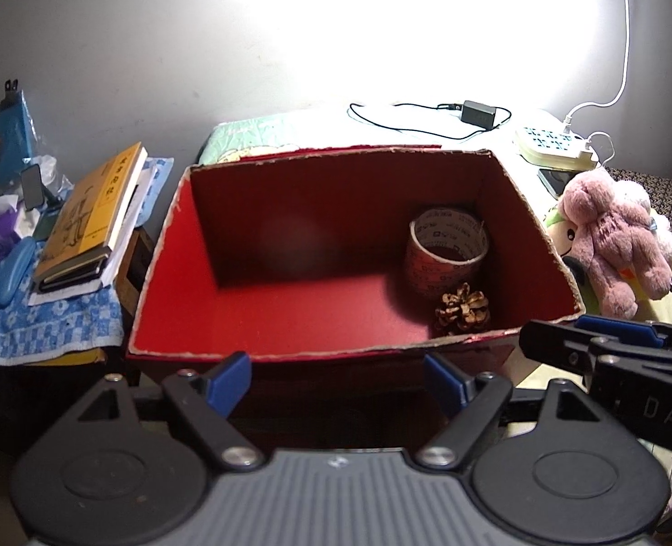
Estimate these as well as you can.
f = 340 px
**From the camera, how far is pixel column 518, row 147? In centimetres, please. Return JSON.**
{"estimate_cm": 51.2}

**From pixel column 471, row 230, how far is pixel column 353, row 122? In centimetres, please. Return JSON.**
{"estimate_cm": 35.0}

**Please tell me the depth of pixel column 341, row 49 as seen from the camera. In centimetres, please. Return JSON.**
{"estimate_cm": 52.8}

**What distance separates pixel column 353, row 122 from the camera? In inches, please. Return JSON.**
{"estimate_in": 22.8}

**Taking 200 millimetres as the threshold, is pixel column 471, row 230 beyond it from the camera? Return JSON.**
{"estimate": true}

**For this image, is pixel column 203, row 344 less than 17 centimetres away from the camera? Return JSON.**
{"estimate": false}

